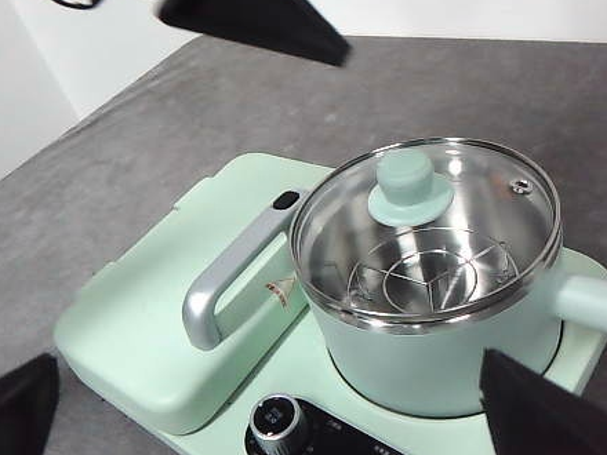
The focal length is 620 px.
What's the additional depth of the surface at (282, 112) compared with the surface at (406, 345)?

48.9 cm

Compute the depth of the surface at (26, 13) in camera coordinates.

148.4 cm

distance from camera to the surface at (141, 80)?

104.9 cm

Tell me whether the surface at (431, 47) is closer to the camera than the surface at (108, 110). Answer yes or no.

yes

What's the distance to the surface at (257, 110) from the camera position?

84.7 cm

